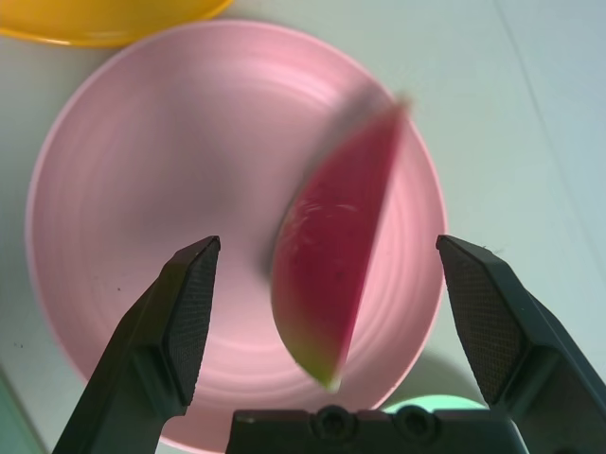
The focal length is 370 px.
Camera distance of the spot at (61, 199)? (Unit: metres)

About 0.152 m from the camera.

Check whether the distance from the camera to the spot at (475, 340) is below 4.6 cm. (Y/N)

N

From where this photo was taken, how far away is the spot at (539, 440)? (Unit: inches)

The depth is 2.9 in.

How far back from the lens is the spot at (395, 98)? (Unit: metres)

Close to 0.204 m.

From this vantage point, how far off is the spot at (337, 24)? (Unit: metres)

Around 0.192 m.

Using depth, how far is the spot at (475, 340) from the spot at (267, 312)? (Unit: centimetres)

It's about 9.7 cm.

